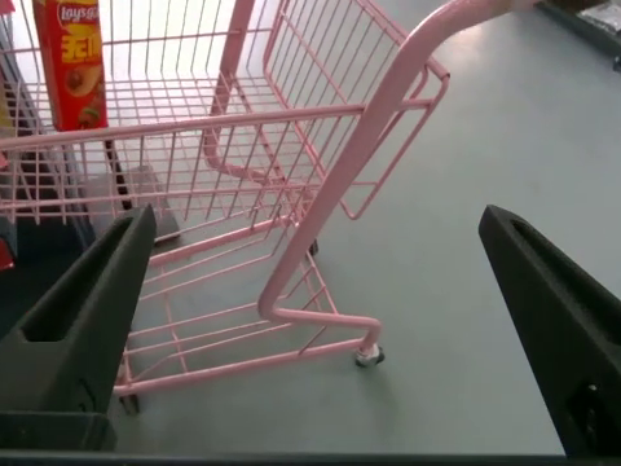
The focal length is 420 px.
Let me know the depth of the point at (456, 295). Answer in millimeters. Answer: about 1234 mm
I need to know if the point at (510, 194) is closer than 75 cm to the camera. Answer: no
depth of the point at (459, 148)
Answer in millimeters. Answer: about 1697 mm
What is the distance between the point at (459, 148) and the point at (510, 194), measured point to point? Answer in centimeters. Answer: about 26.5 cm
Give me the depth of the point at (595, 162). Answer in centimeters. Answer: about 178.7 cm
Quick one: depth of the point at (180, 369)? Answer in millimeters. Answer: about 942 mm
